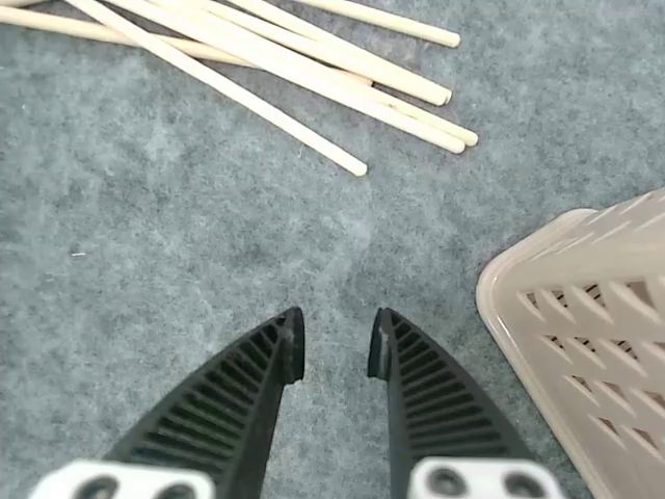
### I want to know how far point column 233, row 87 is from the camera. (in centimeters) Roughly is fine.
19cm

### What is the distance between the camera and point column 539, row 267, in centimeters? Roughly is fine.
15cm

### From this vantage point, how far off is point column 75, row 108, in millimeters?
179mm

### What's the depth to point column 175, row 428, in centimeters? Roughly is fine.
9cm

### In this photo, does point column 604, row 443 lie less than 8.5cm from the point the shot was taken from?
Nope

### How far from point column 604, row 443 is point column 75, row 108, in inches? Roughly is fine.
9in

